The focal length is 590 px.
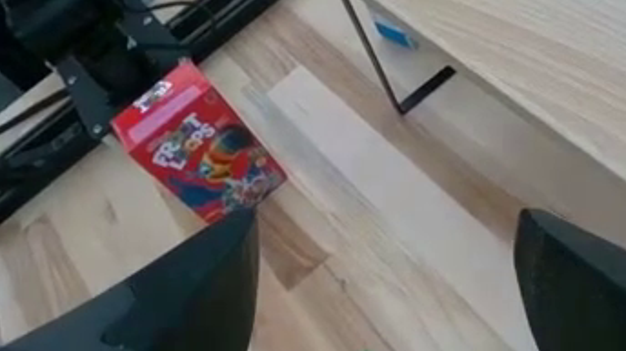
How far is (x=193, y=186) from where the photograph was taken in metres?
0.442

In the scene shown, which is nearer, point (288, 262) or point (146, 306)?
point (146, 306)

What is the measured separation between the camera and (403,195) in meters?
0.436

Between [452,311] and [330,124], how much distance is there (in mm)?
196

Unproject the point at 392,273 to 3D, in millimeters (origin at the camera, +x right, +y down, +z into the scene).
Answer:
(54, 67, 407)

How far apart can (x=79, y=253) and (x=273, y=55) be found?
259 millimetres

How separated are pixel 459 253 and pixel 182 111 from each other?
0.209 metres

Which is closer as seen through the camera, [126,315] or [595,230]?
[126,315]

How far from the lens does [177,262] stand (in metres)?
0.082

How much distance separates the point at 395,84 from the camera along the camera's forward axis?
0.496 meters

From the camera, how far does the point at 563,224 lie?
95mm

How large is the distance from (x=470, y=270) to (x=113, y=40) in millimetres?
406

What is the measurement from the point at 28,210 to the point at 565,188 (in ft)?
1.667

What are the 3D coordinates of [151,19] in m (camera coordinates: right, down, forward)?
(-0.180, -0.176, 0.656)

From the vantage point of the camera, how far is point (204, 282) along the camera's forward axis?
0.251 feet

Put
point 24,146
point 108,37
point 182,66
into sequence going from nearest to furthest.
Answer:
point 182,66, point 108,37, point 24,146

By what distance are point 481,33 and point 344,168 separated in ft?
0.668

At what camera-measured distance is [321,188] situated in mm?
471

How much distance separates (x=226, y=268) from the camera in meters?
0.085

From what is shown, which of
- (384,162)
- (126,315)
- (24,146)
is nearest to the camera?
(126,315)

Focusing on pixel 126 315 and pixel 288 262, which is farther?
pixel 288 262

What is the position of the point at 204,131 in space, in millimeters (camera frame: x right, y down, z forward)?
(-76, -31, 419)

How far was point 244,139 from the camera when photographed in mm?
442
